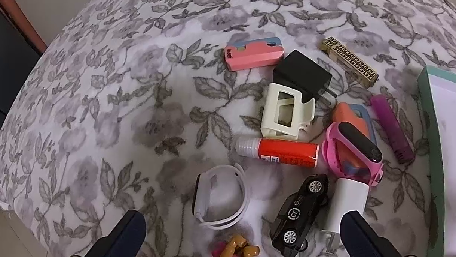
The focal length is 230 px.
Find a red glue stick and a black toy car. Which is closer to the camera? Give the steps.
Red glue stick: pixel (299, 154), depth ~ 19.5 cm
Black toy car: pixel (289, 230), depth ~ 16.4 cm
Comparison: 16.4 < 19.5
Answer: black toy car
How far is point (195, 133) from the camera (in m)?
0.246
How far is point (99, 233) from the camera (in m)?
0.216
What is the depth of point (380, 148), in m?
0.207
